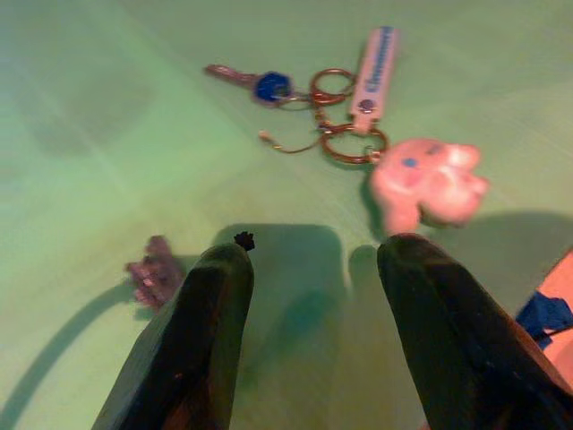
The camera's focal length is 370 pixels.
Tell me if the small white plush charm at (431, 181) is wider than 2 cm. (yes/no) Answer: yes
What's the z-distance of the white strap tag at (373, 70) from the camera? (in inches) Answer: approximately 6.8 in
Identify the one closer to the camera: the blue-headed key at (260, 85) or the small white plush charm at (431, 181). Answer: the small white plush charm
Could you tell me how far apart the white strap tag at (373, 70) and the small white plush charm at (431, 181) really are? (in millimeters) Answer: approximately 73 mm
